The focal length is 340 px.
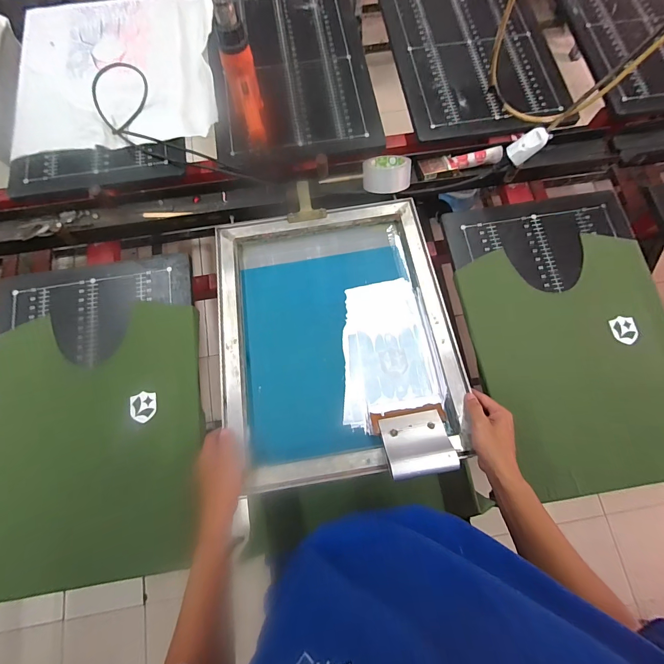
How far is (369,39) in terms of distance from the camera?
160.1 centimetres

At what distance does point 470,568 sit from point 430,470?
16.4 centimetres

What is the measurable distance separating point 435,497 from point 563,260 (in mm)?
544

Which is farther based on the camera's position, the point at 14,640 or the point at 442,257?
the point at 14,640

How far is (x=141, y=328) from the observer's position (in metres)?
0.681

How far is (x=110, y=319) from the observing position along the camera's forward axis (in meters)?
0.688

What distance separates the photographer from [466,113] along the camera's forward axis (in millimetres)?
806

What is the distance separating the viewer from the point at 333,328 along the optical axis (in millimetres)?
646

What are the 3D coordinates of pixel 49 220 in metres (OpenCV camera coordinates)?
(-0.607, -0.240, 0.727)

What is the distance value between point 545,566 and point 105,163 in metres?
1.104

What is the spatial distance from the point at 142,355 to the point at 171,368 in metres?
0.068

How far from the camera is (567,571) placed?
16.06 inches

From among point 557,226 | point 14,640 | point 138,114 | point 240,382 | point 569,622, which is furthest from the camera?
point 14,640

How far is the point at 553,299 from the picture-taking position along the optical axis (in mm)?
711

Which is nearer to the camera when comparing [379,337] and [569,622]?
[569,622]

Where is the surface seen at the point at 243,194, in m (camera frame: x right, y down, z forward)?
(-0.199, -0.309, 0.761)

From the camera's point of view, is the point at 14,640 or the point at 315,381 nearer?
the point at 315,381

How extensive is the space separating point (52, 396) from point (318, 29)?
3.461 ft

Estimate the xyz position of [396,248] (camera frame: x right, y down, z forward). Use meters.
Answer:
(0.130, -0.169, 0.687)

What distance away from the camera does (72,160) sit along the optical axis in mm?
781

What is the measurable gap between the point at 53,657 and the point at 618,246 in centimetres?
205.8

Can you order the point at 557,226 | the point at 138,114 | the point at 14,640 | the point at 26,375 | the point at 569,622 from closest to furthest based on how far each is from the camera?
the point at 569,622 → the point at 26,375 → the point at 557,226 → the point at 138,114 → the point at 14,640

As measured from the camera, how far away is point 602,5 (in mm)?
874
